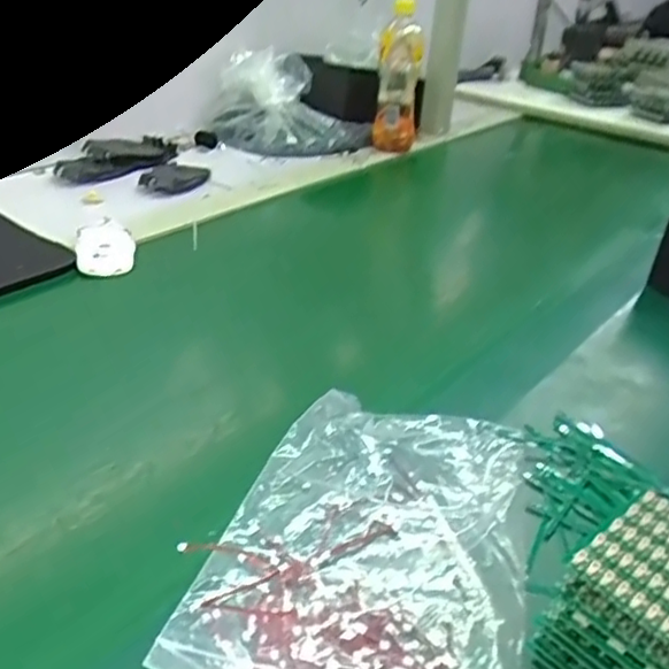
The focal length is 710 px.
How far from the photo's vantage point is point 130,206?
89.9 cm

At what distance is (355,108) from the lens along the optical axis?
113.9cm

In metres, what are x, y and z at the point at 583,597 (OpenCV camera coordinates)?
(0.118, 0.124, 0.336)

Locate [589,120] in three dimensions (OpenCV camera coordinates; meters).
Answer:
(0.493, -0.416, 1.366)

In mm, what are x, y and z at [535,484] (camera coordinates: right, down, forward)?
(135, 101, 478)

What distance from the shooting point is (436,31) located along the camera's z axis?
1167mm

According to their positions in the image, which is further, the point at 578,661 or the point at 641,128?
the point at 641,128

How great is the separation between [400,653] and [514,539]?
0.387ft

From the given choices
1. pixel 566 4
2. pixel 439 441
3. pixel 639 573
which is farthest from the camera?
pixel 566 4

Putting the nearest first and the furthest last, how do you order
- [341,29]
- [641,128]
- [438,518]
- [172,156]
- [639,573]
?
[639,573] → [438,518] → [172,156] → [341,29] → [641,128]

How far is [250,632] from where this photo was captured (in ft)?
1.186

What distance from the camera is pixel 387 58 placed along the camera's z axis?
3.536 ft

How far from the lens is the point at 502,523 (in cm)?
43.7

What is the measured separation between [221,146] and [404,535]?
31.55 inches

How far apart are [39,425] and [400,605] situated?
324 mm

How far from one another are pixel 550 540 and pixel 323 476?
146mm

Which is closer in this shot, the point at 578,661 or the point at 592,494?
the point at 578,661

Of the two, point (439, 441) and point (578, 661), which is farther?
point (439, 441)

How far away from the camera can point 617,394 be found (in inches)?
22.95

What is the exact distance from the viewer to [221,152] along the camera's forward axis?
1.071 m

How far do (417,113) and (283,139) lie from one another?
28.5 centimetres

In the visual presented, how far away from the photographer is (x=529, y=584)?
1.315 ft

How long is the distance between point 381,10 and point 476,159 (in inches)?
19.08
